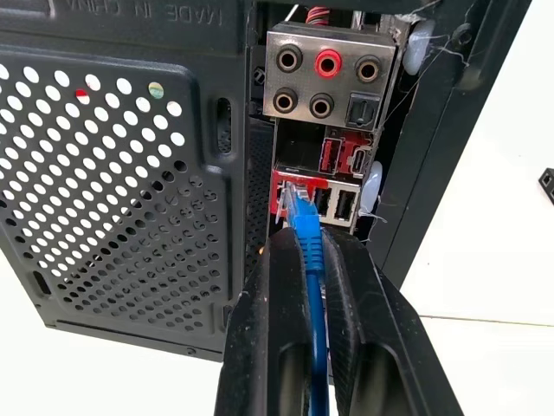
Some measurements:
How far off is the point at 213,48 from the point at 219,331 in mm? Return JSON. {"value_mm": 137}
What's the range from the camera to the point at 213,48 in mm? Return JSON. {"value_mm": 95}
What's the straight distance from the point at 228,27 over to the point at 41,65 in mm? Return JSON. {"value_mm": 61}
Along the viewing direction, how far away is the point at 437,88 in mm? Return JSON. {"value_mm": 95}
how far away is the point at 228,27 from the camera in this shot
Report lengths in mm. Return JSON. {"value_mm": 92}
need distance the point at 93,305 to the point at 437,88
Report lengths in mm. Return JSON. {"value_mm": 184}
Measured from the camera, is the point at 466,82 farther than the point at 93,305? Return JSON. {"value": false}
